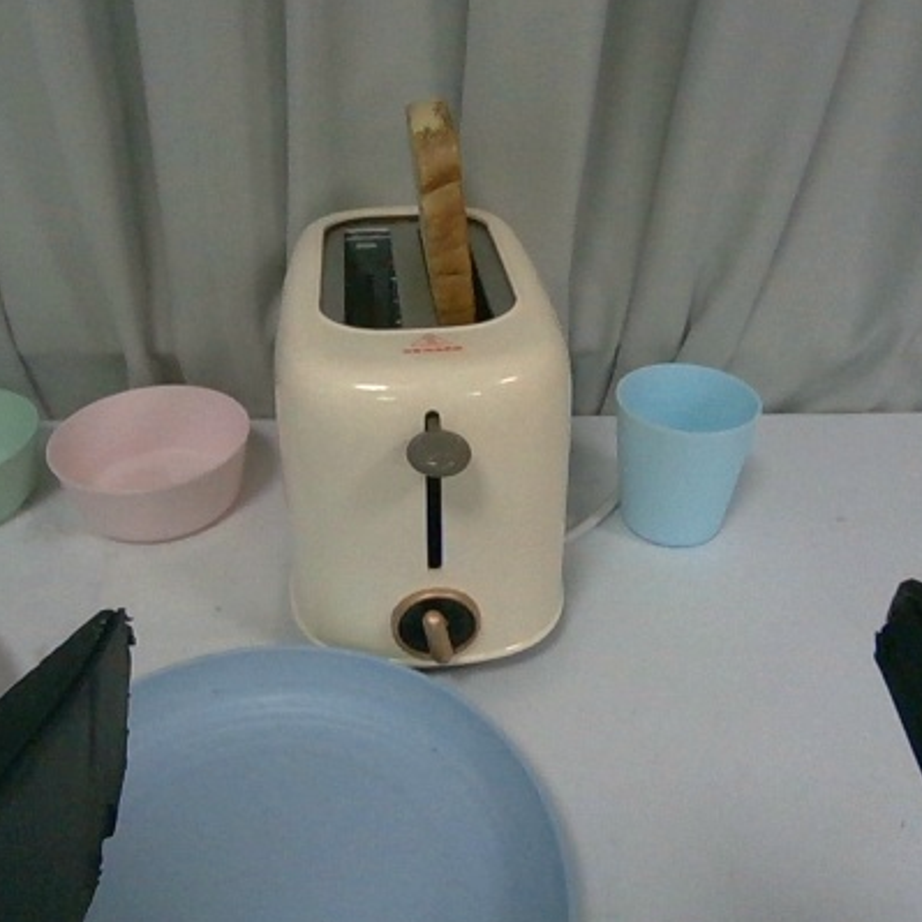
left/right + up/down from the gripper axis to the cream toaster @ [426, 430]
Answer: Right 4 mm / down 115 mm.
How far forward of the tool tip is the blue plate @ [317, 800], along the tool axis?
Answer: 165 mm.
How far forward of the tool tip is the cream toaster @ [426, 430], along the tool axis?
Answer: 227 mm.
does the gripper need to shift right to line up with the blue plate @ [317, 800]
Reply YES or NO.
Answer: NO.
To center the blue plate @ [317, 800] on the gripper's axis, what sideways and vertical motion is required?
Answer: Left 39 mm / down 252 mm.
